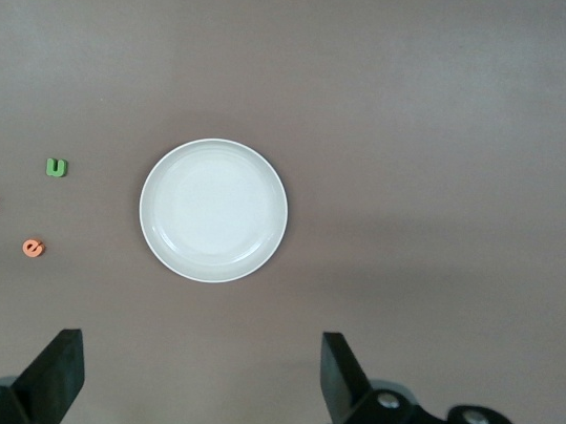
camera to the plate distance pls
[cm]

About 56.4 centimetres

Would you mind estimating how wide the plate is? [cm]

About 19.8 centimetres

